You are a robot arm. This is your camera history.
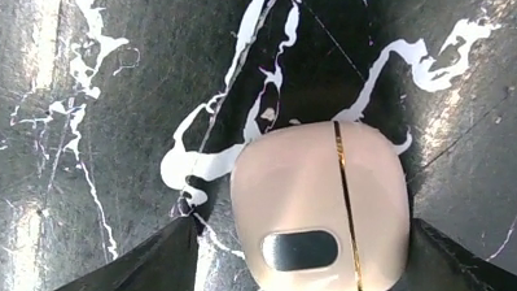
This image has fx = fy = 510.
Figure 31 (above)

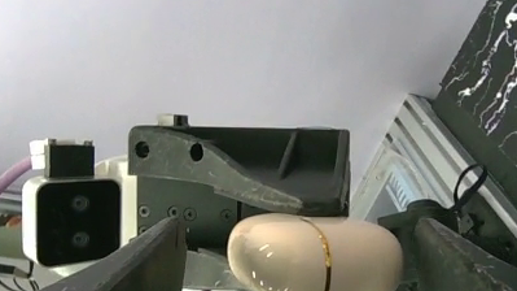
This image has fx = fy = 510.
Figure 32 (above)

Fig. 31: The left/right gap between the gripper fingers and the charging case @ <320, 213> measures 6 mm right.
